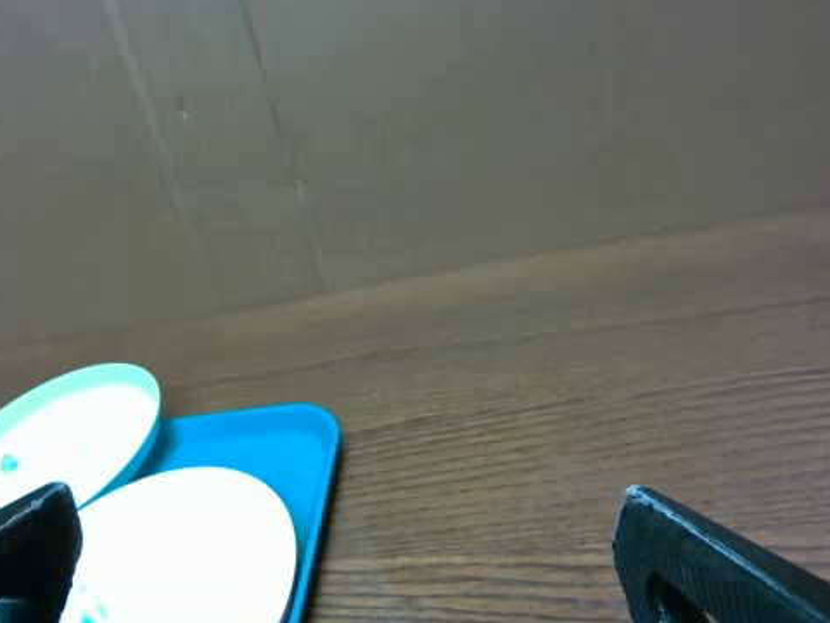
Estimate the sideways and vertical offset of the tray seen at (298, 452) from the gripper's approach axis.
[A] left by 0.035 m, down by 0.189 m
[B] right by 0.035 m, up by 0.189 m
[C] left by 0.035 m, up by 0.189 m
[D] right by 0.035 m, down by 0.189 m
A
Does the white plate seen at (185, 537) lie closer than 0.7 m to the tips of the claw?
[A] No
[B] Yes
B
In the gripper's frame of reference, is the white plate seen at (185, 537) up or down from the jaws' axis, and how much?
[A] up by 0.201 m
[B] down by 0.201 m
B
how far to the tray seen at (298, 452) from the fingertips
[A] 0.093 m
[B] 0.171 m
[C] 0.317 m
C
